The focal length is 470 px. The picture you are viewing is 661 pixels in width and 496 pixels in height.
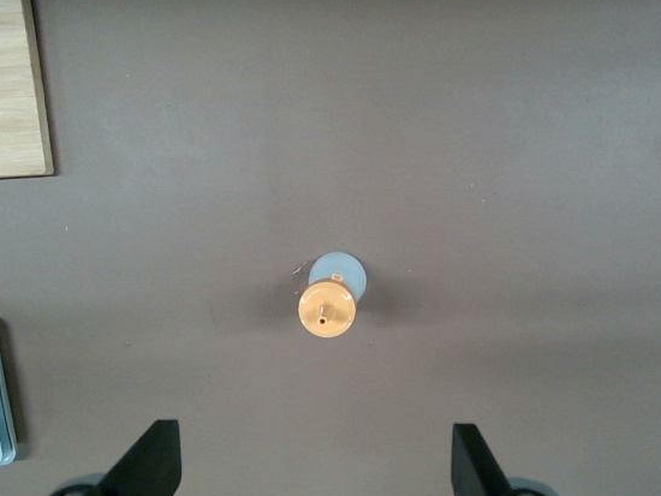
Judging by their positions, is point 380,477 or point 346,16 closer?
point 346,16

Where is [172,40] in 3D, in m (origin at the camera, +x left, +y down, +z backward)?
(0.188, -0.248, -0.568)

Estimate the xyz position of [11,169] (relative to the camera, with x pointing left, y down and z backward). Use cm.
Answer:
(39.0, -9.5, -58.4)

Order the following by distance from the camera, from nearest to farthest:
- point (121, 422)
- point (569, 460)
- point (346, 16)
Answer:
point (346, 16) → point (569, 460) → point (121, 422)

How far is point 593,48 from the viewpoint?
0.53 m

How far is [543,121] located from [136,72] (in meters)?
0.49

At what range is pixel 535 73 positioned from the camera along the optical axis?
0.54 metres

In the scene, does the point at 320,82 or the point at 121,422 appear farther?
the point at 121,422

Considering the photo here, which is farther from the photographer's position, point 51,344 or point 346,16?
point 51,344

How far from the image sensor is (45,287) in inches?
24.23

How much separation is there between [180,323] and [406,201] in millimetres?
329

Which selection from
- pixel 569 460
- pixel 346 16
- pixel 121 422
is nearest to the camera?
pixel 346 16

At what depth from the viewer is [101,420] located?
63.1 centimetres

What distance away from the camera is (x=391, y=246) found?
575mm

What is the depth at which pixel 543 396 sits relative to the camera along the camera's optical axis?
0.58 metres

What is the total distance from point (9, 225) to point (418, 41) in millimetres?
561

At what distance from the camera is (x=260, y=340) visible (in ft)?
1.98

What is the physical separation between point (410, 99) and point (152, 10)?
1.064ft

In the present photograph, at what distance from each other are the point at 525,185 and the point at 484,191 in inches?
1.95

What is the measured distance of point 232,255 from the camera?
23.30 inches

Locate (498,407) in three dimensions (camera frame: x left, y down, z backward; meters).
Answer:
(-0.218, 0.208, -0.588)

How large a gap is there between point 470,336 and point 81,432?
539 mm

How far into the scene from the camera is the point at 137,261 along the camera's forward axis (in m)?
0.60
